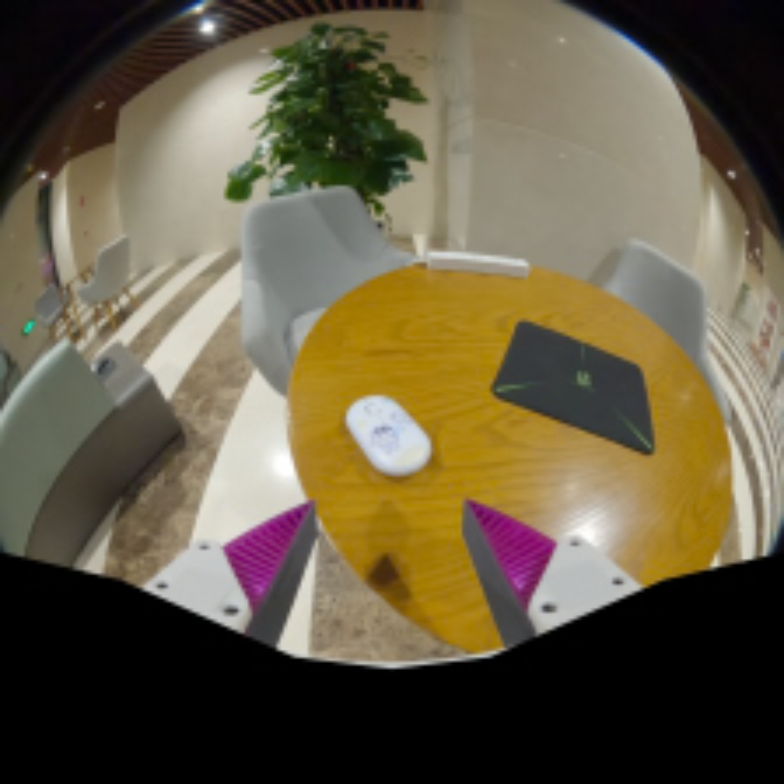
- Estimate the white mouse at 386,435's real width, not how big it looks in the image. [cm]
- 5.8 centimeters
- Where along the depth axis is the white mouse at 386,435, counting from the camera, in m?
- 0.283 meters
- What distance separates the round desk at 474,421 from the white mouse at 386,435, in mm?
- 104 millimeters
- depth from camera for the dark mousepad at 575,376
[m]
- 0.376 meters
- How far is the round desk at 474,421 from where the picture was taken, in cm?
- 32.6 centimeters
